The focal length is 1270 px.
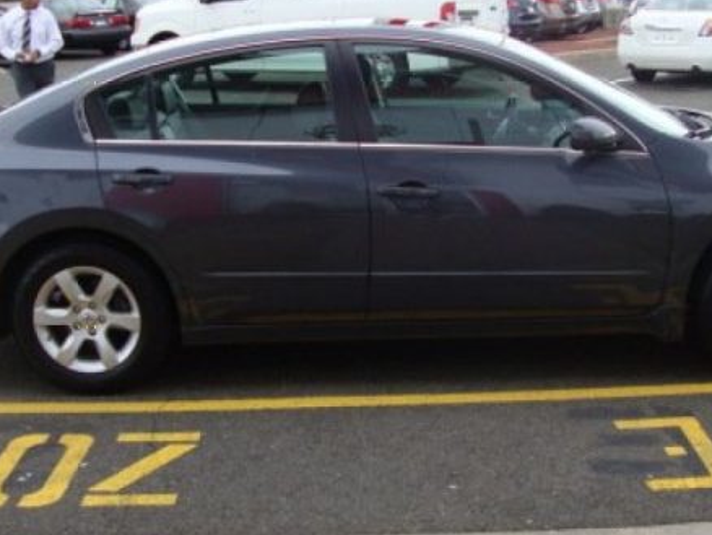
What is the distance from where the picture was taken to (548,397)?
551cm

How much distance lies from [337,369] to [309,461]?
1.12 metres

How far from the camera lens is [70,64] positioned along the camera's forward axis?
26760 mm

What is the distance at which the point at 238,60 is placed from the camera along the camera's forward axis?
5.66 m

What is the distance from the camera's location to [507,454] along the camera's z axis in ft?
16.0

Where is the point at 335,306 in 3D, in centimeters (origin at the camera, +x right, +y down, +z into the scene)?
(-9, 17, 552)

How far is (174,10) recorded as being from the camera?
19453mm

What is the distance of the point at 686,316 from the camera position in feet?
18.3

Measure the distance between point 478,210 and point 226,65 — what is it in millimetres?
1305

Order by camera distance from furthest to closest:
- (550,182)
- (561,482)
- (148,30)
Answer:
(148,30), (550,182), (561,482)

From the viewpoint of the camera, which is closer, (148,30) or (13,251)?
(13,251)

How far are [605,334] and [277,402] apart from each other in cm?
153

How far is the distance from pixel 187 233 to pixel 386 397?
1.12 m

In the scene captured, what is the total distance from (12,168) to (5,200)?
0.15 meters

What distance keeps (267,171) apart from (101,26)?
23399 mm

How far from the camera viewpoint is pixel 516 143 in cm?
552

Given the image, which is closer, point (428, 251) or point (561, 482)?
point (561, 482)

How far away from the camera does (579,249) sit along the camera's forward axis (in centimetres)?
542

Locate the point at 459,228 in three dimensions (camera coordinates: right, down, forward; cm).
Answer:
(44, -17, 542)

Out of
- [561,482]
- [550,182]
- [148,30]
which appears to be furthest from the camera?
[148,30]

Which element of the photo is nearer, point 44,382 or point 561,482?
point 561,482

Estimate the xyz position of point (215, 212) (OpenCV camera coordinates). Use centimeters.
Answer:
(-60, -24, 545)

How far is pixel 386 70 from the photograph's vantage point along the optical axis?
18.4 feet
